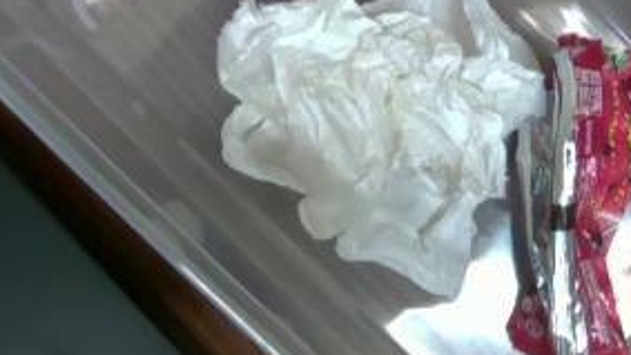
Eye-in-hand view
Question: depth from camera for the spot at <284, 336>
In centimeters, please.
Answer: approx. 22.3 centimeters

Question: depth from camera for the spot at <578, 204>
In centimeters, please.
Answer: approx. 26.7 centimeters

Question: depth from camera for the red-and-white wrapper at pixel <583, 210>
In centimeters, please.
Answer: approx. 26.8 centimeters

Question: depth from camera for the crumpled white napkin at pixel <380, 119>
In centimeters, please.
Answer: approx. 26.6 centimeters

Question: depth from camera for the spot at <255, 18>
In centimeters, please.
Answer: approx. 27.5 centimeters

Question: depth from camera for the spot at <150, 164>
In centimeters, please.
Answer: approx. 31.3 centimeters

